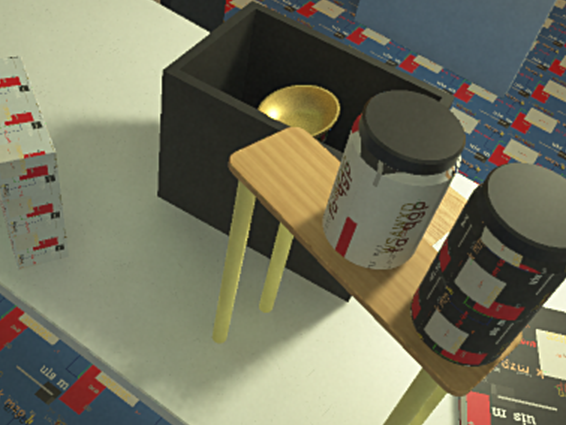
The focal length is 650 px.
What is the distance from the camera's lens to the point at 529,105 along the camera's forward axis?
2731 mm

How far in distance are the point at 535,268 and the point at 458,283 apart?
0.06m

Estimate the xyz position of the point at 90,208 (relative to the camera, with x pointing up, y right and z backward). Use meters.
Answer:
(0.006, -0.255, -0.878)

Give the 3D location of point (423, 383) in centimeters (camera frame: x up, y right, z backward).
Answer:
(-12.9, 10.6, -49.0)

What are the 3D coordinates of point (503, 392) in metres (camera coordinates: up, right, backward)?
(-0.214, 0.263, -0.771)

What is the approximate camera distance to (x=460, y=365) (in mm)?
480

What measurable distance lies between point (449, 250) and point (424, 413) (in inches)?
10.75

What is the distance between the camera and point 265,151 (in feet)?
1.94

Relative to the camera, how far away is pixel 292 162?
587 millimetres

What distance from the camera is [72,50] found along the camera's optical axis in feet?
3.54

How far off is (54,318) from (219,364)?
0.20 meters

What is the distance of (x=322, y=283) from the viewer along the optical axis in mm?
847

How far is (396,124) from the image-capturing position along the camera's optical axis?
17.66 inches

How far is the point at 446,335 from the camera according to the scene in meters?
0.46

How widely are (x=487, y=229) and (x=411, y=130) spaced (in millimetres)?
94

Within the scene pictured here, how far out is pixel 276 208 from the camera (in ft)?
1.80
